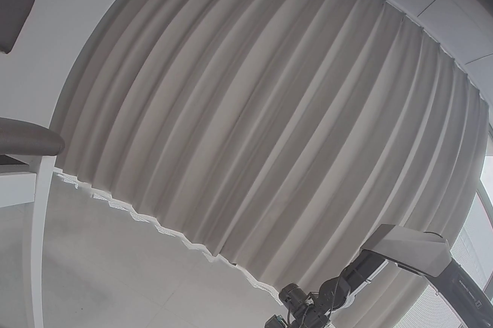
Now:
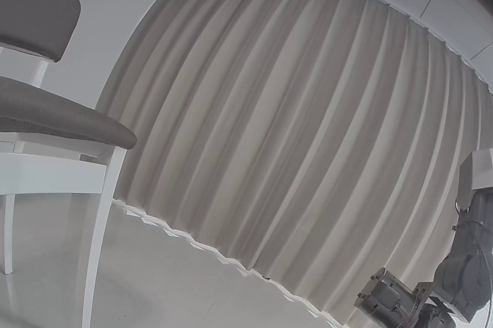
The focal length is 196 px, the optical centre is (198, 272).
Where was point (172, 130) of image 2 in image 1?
[141, 111]
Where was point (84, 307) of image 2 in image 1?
[35, 307]
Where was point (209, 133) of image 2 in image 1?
[178, 115]
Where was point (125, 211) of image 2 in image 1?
[92, 194]
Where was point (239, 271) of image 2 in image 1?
[205, 256]
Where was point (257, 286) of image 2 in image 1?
[222, 272]
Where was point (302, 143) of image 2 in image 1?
[273, 129]
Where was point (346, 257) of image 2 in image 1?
[312, 245]
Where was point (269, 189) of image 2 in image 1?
[237, 174]
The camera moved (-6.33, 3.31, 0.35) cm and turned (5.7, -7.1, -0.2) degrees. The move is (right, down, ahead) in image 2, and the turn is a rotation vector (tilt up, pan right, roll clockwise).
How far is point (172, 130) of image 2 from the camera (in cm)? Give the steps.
Same point in image 1: (141, 111)
Lens distortion: too large to triangulate
Depth ≈ 127.2 cm
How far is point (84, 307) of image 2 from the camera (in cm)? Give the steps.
Same point in image 1: (35, 307)
Lens distortion: too large to triangulate
Depth ≈ 33.4 cm
